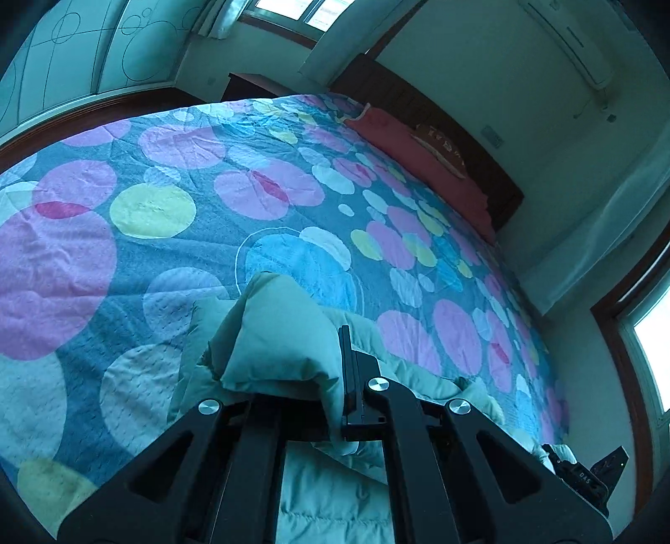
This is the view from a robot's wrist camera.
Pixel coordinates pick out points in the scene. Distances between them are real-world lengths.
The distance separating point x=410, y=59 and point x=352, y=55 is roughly thirty-eight centimetres.
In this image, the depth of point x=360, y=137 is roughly one hundred centimetres.
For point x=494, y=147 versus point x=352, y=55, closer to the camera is point x=352, y=55.
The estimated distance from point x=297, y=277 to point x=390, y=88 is one hundred fifty centimetres.
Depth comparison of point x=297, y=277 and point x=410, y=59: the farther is point x=410, y=59.
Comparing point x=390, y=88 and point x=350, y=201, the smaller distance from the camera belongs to point x=350, y=201.
